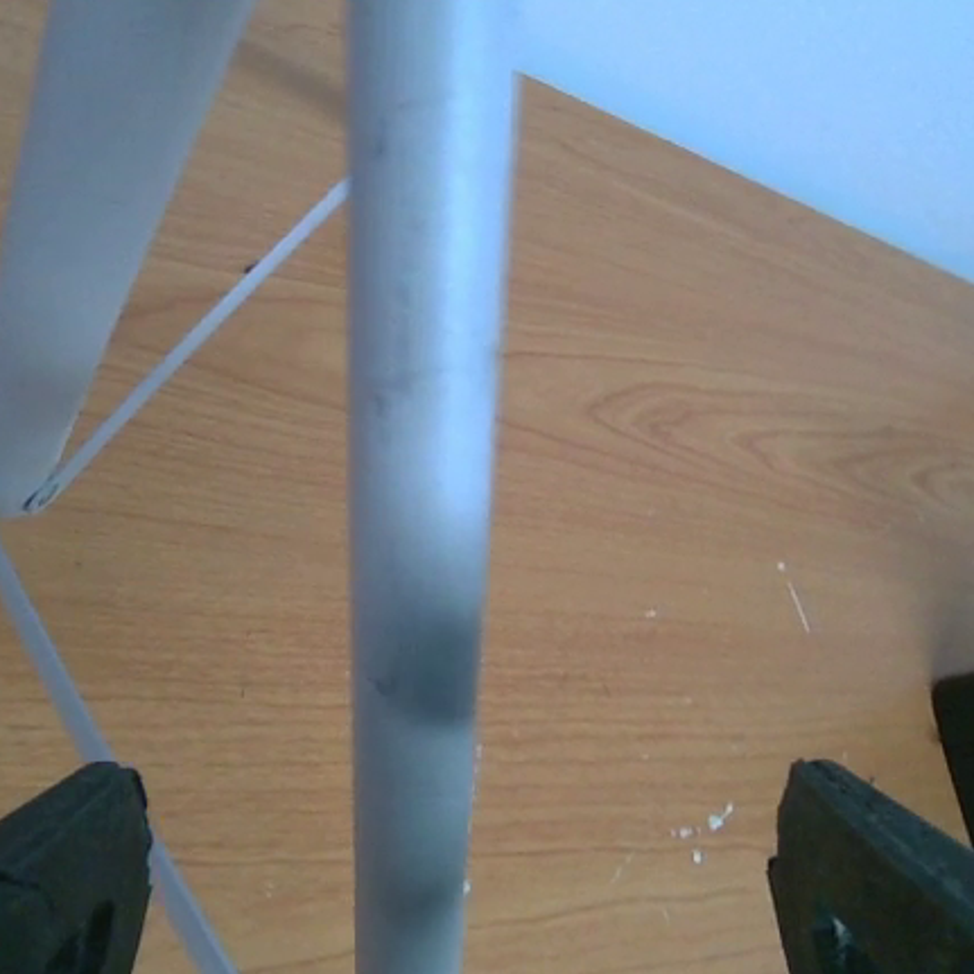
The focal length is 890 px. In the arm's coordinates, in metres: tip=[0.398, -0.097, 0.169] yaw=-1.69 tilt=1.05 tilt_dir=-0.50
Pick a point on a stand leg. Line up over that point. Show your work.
Stand leg: at (432, 14)
Where the gripper would land: (108, 908)
Gap right in the image ≈ -0.036 m, after correcting for the viewing angle (in raw pixels, the point is right of the landing spot)
Gap up in the image ≈ 0.040 m
Image right, in the arm's axes = (cos(yaw), sin(yaw)) = (cos(-1.69), sin(-1.69)) = (-0.119, -0.993)
Image up, in the arm's axes = (-sin(yaw), cos(yaw)) = (0.993, -0.119)
Move = gap right * image right + gap up * image up = -0.036 * (-0.119, -0.993) + 0.040 * (0.993, -0.119) = (0.044, 0.031) m
Goal = tip + move = (0.398, -0.097) + (0.044, 0.031) = (0.442, -0.066) m
Length of the move = sqrt(0.044^2 + 0.031^2) = 0.054 m
Lined up to begin with (within 0.02 m)? 0.054 >= 0.02, so no
